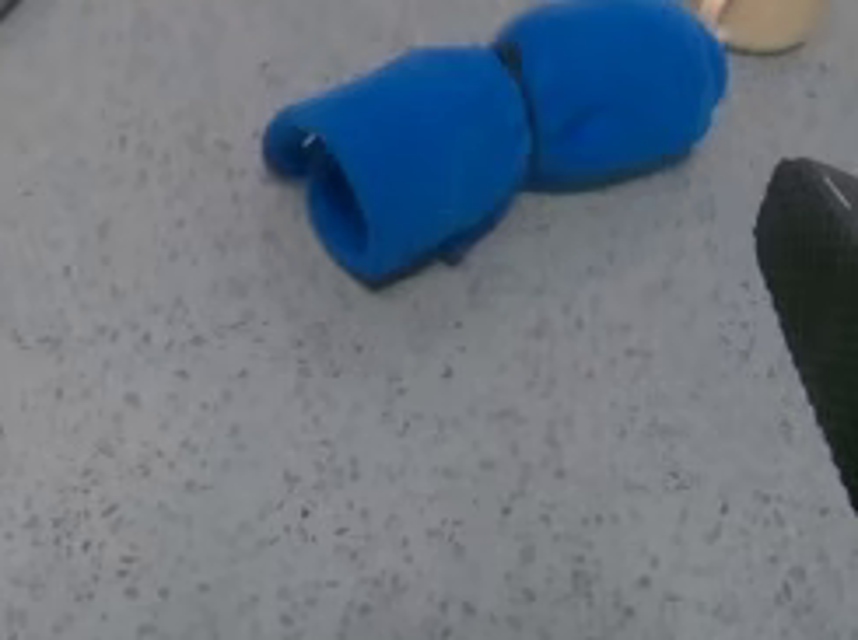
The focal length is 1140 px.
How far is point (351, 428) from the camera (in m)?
0.330
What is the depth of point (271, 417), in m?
0.333
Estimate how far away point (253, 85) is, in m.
0.449
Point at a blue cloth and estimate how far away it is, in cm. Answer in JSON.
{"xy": [404, 148], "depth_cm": 35.2}
